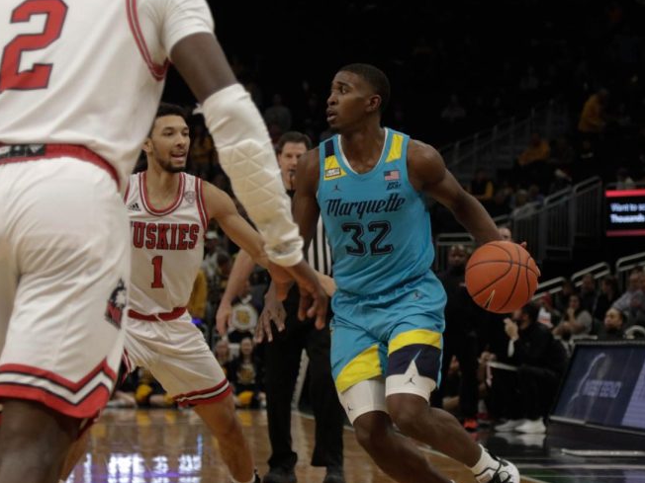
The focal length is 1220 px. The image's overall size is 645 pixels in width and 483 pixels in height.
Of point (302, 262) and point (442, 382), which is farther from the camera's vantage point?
point (442, 382)

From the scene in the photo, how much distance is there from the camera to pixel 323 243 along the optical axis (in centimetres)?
870

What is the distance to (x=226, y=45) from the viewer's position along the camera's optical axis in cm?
2823

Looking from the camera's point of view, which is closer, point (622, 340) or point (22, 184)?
point (22, 184)

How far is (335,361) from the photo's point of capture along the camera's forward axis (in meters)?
6.01

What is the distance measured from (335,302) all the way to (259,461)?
398 centimetres

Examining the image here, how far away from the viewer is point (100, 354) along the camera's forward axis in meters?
3.03

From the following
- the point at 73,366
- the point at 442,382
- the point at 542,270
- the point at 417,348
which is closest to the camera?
the point at 73,366

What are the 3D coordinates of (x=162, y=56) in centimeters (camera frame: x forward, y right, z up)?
(329, -43, 50)

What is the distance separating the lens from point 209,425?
6.42 meters

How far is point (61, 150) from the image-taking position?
308 centimetres

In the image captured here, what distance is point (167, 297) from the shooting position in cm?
647

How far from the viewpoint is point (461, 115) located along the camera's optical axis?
2597cm

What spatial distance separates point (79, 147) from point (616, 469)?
23.6 ft

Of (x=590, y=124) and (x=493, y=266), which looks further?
(x=590, y=124)

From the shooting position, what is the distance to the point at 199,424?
43.7 ft

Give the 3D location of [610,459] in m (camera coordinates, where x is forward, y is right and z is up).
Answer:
(10.11, 2.37, -1.79)

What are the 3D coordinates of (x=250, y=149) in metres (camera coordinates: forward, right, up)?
(3.15, -0.19, 0.24)

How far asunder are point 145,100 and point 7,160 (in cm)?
43

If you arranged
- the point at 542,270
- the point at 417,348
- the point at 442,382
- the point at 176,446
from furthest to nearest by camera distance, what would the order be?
1. the point at 542,270
2. the point at 442,382
3. the point at 176,446
4. the point at 417,348

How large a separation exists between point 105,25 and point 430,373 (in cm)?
299

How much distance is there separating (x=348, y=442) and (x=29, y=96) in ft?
29.2

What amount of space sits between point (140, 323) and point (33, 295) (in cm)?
347
